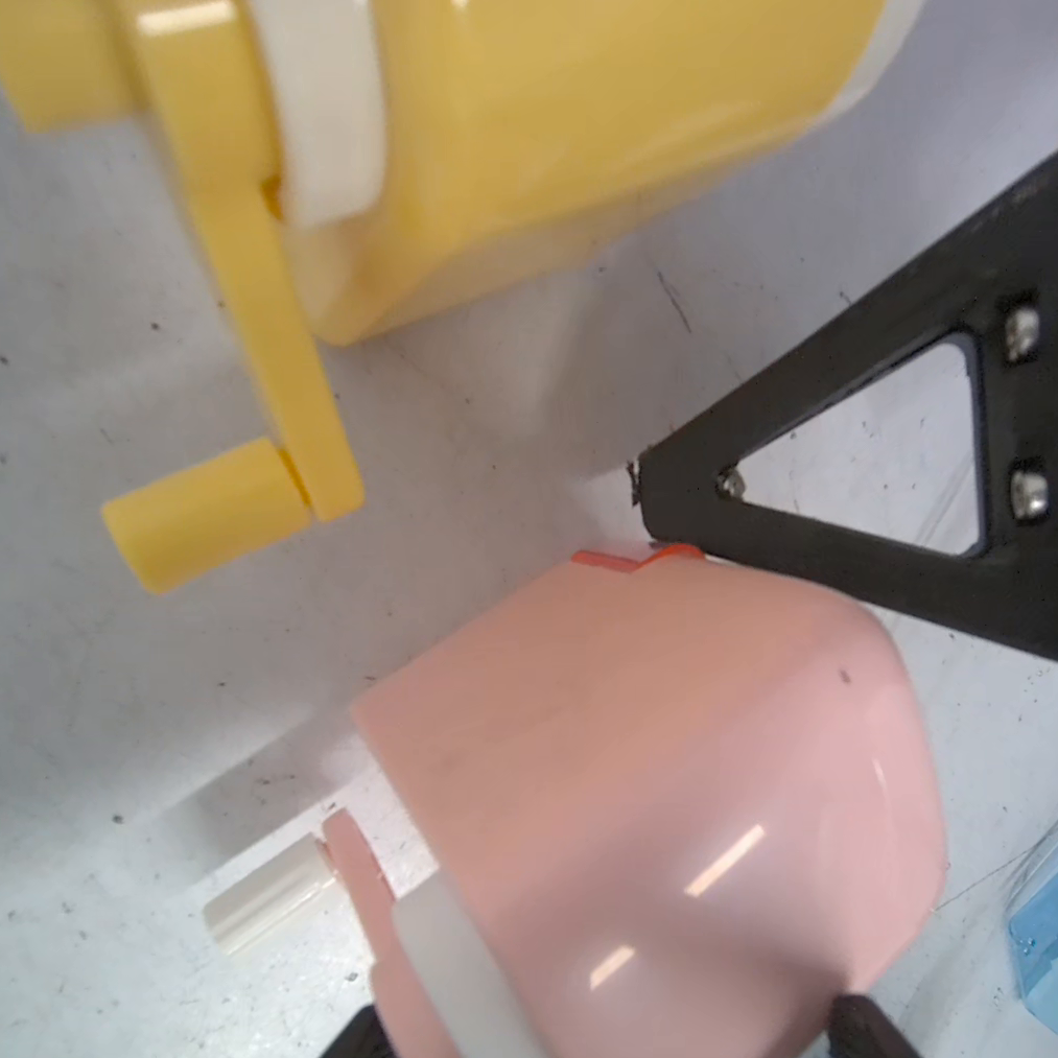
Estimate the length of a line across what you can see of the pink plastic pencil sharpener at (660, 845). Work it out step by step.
Actual size ≈ 7.2 cm
Edges: (384, 1029), (910, 681)
Size in the image = √((910 - 384)² + (1029 - 681)²) = 631 px
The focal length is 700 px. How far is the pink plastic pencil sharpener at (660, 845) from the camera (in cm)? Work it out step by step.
Depth = focal length × actual size / size in the image = 700 × 7.2 / 631 = 8.0 cm
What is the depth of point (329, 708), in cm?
12.9
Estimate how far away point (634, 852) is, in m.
0.074
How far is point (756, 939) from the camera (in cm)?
7.9
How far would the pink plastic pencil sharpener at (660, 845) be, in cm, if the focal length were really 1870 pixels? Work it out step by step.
Depth = focal length × actual size / size in the image = 1870 × 7.2 / 631 = 21.3 cm
